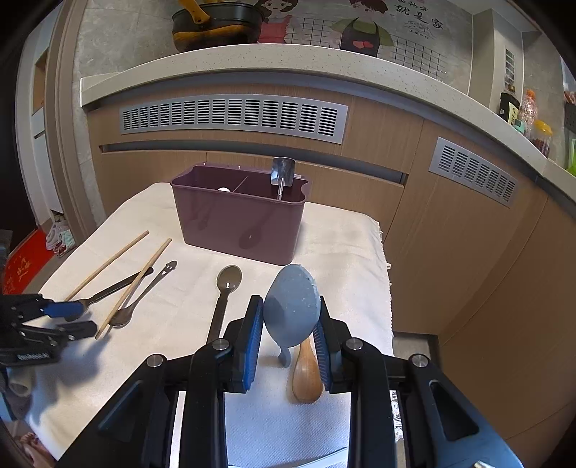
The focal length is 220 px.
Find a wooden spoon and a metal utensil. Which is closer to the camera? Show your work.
Wooden spoon: at (306, 374), depth ≈ 18.6 cm
Metal utensil: at (283, 173), depth ≈ 29.9 cm
Comparison: 18.6 < 29.9
Closer to the camera: wooden spoon
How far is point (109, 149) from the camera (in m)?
0.479
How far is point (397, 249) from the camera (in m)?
0.493
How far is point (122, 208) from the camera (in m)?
0.394
